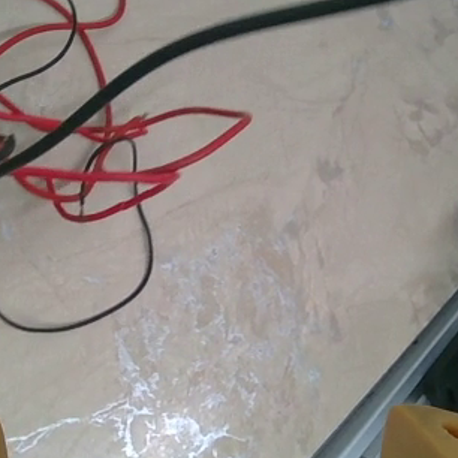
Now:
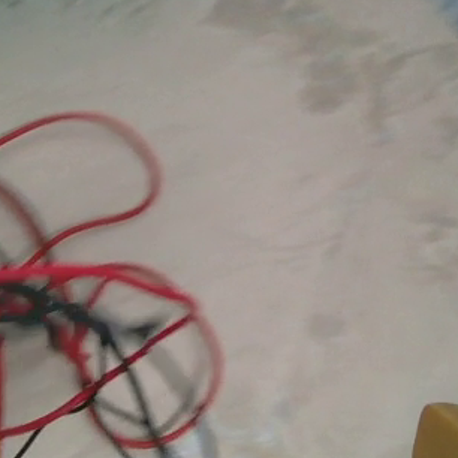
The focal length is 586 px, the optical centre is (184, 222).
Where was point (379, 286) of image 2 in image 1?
[372, 147]
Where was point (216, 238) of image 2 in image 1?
[249, 79]
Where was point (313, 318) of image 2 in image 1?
[320, 161]
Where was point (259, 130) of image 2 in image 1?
out of view
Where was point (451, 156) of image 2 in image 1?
[437, 53]
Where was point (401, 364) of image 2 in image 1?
[382, 212]
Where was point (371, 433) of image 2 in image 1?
[356, 259]
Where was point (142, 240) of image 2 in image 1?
[191, 67]
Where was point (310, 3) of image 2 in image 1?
out of view
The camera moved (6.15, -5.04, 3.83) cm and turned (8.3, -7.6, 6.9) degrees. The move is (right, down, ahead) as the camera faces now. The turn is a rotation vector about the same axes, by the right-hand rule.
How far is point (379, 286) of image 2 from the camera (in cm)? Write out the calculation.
In image 1: (372, 147)
Lens distortion: small
Corrected for the turn = (372, 147) rotated by (-8.3, 7.6, -6.9) degrees = (453, 203)
Shift in y = 203 - 286 = -83 px
Pixels from centre = 203 - 222 = -19 px
Depth = (focal length × move down - pixels from centre × move ahead) / shift = (586 × (-5.04) - (-19) × 3.83) / (-83) = (-2953.44 - (-72.77)) / (-83) = -2880.67 / (-83) = 34.7 cm
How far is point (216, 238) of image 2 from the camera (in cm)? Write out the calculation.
In image 1: (249, 79)
Lens distortion: small
Corrected for the turn = (249, 79) rotated by (-8.3, 7.6, -6.9) degrees = (314, 153)
Shift in x = 314 - 216 = 98 px
Pixels from centre = 314 - 184 = 130 px
Depth = (focal length × move right - pixels from centre × move ahead) / shift = (586 × 6.15 - 130 × 3.83) / 98 = (3603.9 - 497.9) / 98 = 3106 / 98 = 31.7 cm
